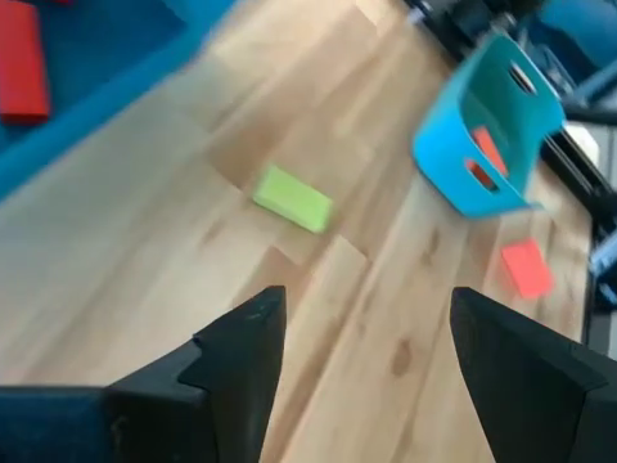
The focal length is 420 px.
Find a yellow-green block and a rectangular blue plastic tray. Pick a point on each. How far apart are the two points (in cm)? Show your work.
Yellow-green block: pixel (291, 198), depth ≈ 32.9 cm
Rectangular blue plastic tray: pixel (117, 43), depth ≈ 29.6 cm
Offset in the image plane ≈ 16.3 cm
Depth offset = 32.9 - 29.6 = 3.3 cm
Straight-line distance = √(offset in the image plane² + depth offset²) = √(16.3² + 3.3²) = 16.6 cm
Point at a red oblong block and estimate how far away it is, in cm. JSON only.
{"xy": [14, 55], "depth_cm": 24.2}
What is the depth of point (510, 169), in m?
0.501
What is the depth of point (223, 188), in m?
0.312
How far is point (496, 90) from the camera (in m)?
0.525
